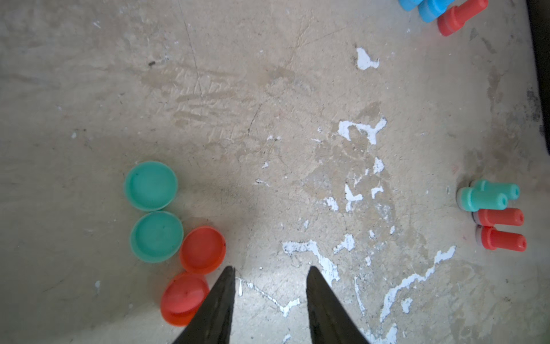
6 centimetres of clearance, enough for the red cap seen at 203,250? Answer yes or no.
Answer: yes
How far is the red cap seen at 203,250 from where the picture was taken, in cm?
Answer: 12.1
